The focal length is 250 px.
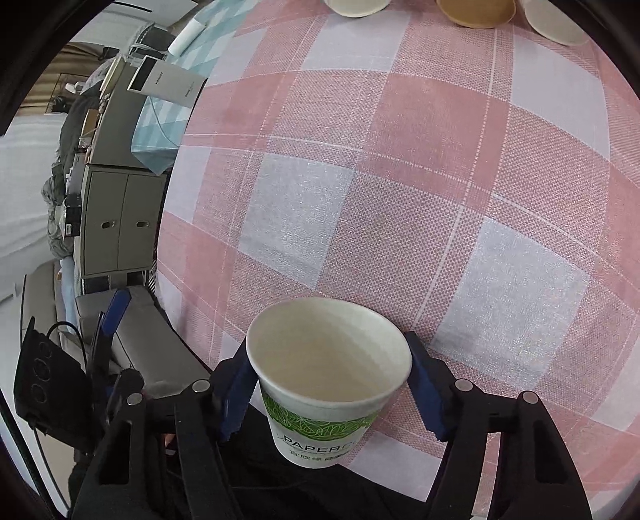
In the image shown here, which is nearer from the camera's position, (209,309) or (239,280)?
(239,280)

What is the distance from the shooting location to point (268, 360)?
0.092m

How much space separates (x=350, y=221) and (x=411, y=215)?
1.40 inches

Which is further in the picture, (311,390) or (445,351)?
(445,351)

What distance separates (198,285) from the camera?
0.703 ft

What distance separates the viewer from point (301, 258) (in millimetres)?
158

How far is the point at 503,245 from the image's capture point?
0.104 meters

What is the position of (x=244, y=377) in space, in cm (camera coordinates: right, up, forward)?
(-3.3, -3.8, 8.4)

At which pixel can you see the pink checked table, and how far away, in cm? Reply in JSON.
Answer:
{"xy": [399, 180], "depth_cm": 12.4}

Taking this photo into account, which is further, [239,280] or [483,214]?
[239,280]

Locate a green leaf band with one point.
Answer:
(323,427)

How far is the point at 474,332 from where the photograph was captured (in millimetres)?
115

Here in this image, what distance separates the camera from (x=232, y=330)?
0.198 metres

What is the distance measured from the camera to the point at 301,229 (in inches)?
6.11

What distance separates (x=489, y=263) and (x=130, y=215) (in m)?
1.170

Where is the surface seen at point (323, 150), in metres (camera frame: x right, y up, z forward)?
(-0.004, 0.081, 0.141)

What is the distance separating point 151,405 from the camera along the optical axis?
62 mm

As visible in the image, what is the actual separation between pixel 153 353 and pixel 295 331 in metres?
0.952
